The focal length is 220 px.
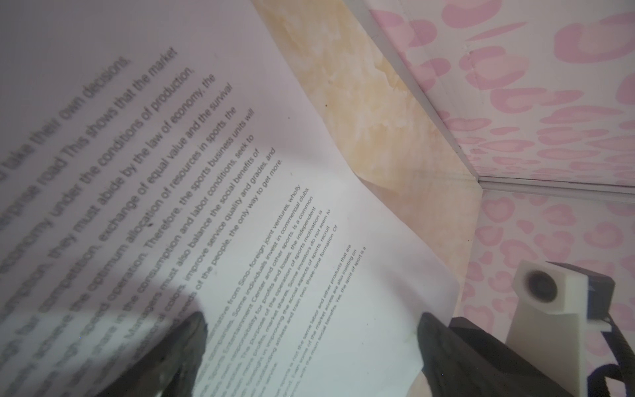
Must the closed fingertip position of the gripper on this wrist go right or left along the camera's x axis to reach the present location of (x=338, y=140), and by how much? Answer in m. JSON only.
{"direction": "right", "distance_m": 0.019}

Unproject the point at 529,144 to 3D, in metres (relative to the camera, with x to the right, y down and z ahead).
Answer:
(0.368, -0.084, 0.371)

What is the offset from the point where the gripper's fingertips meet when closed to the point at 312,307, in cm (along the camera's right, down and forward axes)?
(0.2, 1.6, 5.1)

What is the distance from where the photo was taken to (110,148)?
0.07 metres

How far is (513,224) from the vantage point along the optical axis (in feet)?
2.02

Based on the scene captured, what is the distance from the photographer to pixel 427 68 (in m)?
0.23

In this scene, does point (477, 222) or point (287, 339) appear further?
point (477, 222)

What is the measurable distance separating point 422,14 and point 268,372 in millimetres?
258

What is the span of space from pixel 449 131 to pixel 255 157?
38.9cm

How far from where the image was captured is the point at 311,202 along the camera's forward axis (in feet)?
0.44

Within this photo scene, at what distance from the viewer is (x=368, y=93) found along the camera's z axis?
0.532 feet

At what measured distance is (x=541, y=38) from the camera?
176mm

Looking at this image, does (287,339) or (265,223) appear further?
(287,339)

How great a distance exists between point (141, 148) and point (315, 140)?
0.08 m

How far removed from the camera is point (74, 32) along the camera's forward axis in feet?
0.20

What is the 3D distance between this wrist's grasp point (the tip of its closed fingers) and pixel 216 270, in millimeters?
46

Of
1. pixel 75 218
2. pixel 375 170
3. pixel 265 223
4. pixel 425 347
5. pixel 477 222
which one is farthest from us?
pixel 477 222

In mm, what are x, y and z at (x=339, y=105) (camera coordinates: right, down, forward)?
(19, -56, 142)

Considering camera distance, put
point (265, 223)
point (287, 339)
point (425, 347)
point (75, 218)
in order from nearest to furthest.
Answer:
1. point (75, 218)
2. point (425, 347)
3. point (265, 223)
4. point (287, 339)

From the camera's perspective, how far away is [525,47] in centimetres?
18.7

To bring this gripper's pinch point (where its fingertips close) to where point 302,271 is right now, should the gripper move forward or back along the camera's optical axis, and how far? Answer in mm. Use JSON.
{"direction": "forward", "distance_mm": 42}

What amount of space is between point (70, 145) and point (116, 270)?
38 millimetres

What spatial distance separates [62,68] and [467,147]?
0.54m

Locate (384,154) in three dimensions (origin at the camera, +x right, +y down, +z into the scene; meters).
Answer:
(0.064, -0.036, 0.192)

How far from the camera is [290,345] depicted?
0.450 ft

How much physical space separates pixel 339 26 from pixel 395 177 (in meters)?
0.13

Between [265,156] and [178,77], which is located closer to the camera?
[178,77]
